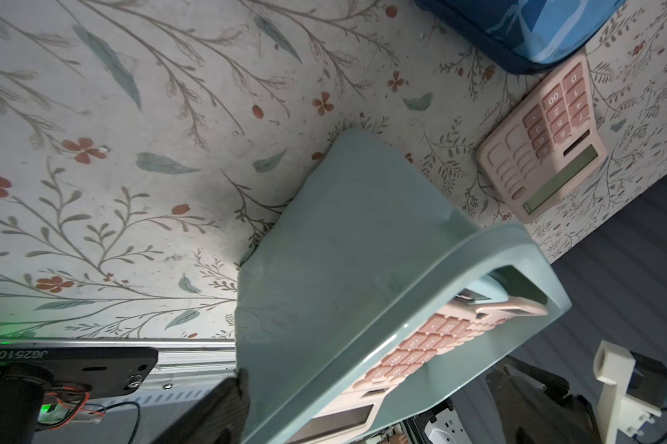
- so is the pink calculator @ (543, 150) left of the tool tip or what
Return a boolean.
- false
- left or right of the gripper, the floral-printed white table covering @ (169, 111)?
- left
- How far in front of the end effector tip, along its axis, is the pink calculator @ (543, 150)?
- 236 mm
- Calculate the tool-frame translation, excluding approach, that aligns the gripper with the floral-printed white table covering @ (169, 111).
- left by 110 mm, then up by 80 mm
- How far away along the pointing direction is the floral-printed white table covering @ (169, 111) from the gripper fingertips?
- 98 mm
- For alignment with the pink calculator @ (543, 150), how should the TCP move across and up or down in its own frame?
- right by 188 mm, then up by 37 mm
